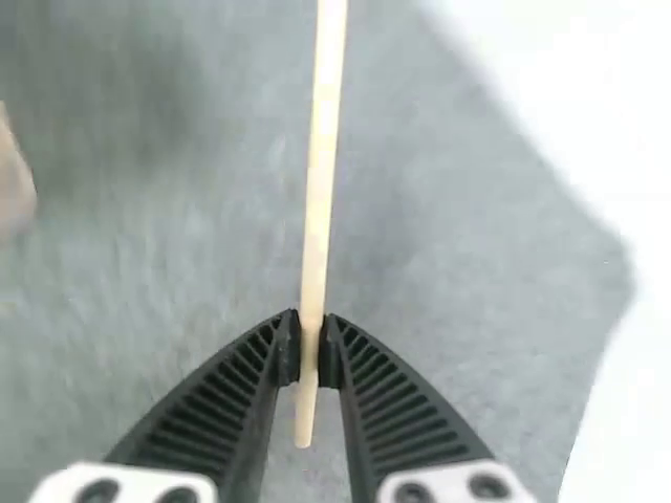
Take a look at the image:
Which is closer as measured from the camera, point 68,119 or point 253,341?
point 253,341

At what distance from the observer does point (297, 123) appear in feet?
1.167

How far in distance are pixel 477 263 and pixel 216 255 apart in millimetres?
246

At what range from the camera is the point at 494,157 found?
460 mm

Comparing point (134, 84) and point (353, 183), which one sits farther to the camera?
point (353, 183)

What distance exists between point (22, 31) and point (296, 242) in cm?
20.8

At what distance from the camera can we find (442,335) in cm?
42.4

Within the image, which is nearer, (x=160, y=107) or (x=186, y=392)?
(x=186, y=392)

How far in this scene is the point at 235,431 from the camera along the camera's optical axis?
0.294 ft

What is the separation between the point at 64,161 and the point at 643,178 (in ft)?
1.607

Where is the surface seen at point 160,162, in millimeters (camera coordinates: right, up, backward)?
(-120, 58, -308)

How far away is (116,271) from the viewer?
0.963 ft

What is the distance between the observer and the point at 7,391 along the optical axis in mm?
264

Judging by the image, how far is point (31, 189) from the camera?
272 millimetres

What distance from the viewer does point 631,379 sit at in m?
0.511

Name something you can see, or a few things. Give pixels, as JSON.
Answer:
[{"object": "single chopstick", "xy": [323, 157]}]

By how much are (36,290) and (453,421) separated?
0.882 feet

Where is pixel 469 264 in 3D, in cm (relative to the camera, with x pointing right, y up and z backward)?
(11.5, -1.1, -44.2)
